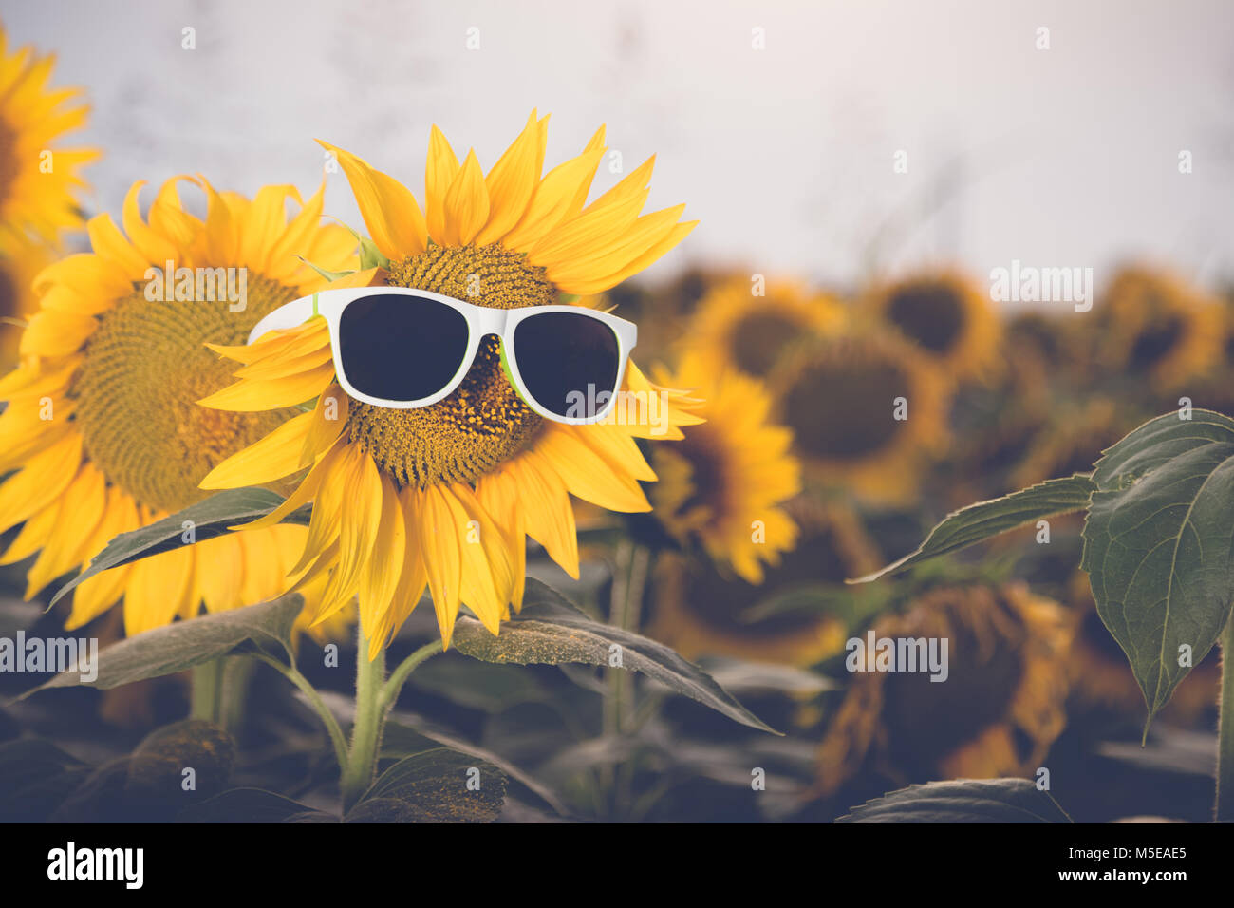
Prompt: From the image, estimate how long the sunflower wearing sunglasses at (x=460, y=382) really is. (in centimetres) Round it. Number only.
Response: 24

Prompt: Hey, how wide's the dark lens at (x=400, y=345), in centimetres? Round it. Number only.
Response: 5

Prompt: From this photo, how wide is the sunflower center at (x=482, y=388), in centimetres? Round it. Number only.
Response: 11

